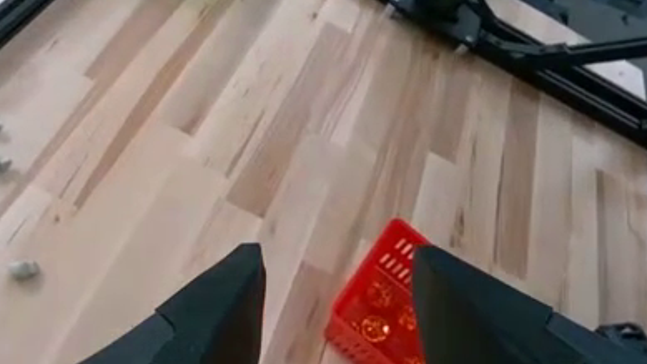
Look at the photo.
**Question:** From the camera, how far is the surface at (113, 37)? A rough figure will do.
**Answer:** about 51 cm

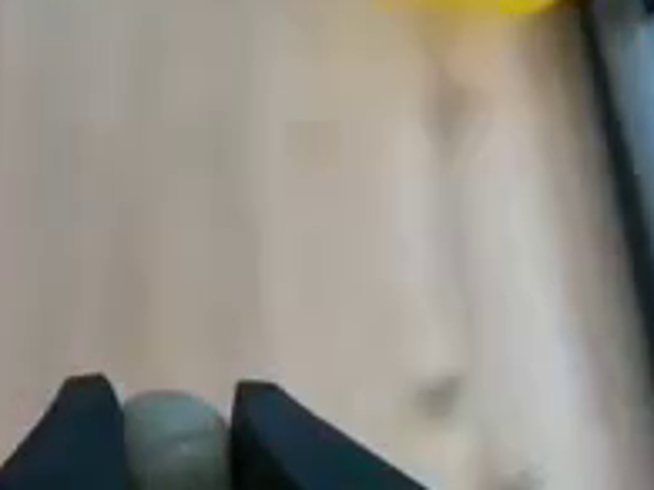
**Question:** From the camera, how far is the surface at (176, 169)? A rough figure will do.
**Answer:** about 50 cm

